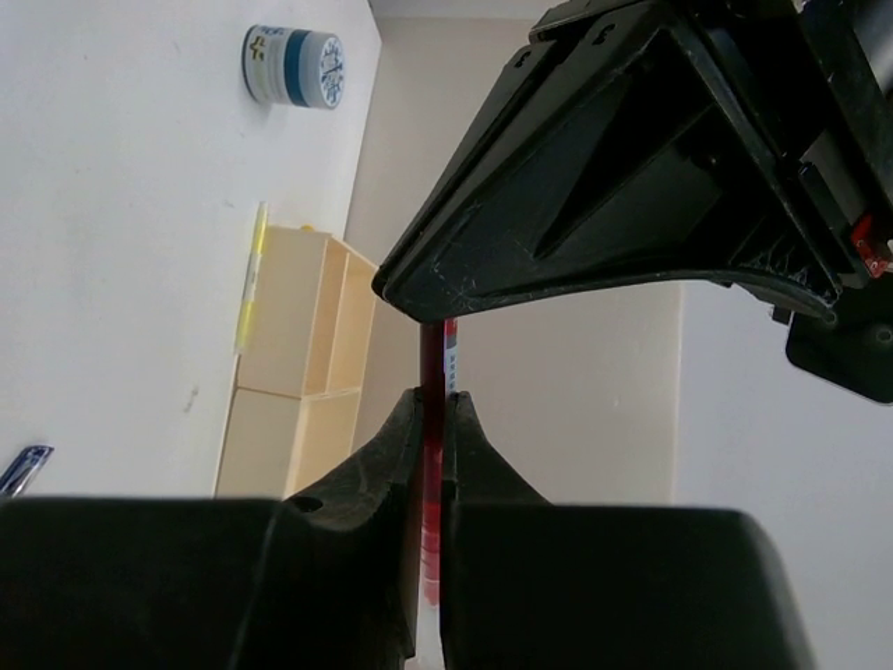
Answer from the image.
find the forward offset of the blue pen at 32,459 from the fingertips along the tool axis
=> 6.3 cm
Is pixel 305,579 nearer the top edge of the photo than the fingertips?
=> No
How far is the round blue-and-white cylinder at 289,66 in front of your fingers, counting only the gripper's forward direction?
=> 39.1 cm
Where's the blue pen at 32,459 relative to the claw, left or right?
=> Left
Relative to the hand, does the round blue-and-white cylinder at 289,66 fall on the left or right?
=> Left
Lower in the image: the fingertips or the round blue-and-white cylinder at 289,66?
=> The fingertips
